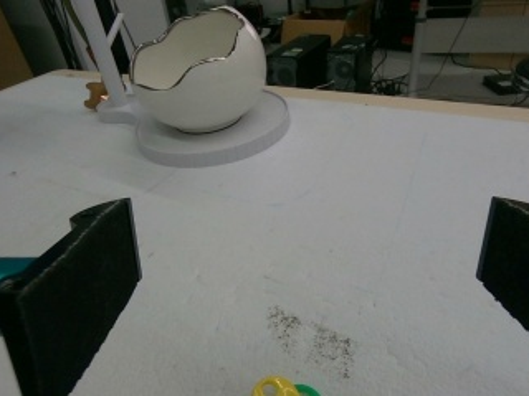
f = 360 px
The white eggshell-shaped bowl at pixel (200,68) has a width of 12 centimeters.
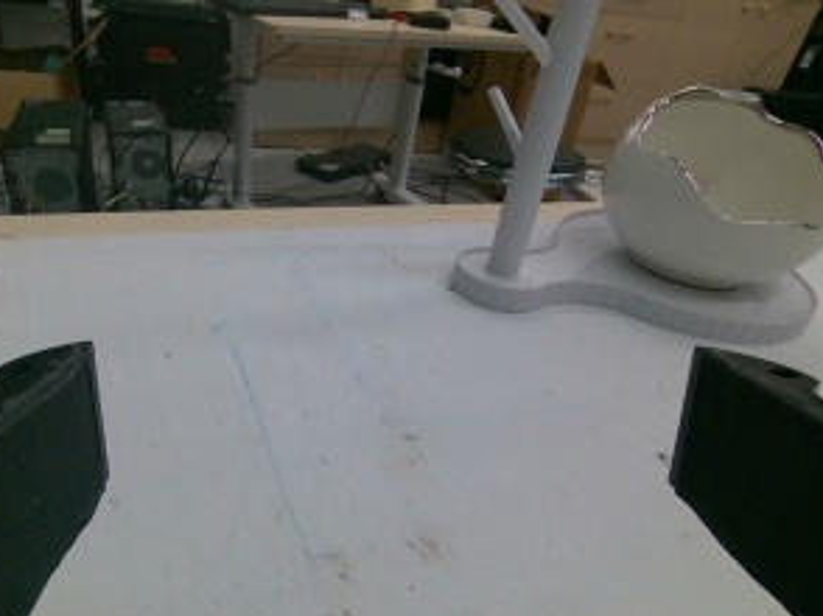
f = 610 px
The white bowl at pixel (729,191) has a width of 13 centimeters.
